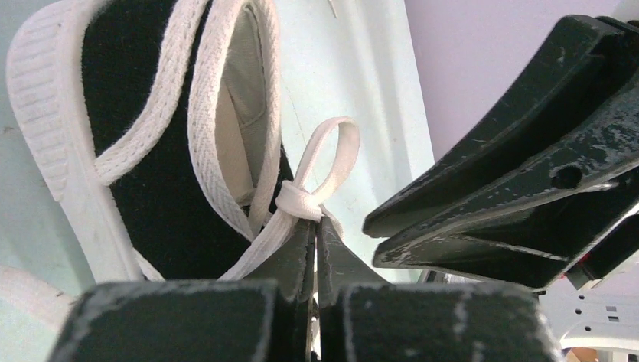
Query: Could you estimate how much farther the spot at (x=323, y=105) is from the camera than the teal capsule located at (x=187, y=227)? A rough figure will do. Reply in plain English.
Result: I don't see any teal capsule in this image.
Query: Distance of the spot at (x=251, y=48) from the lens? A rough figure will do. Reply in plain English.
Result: About 12 centimetres from the camera.
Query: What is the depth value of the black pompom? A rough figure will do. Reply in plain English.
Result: I'd need a view that shows the black pompom, and this one doesn't.
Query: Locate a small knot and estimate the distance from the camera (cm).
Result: (x=299, y=203), 12 centimetres
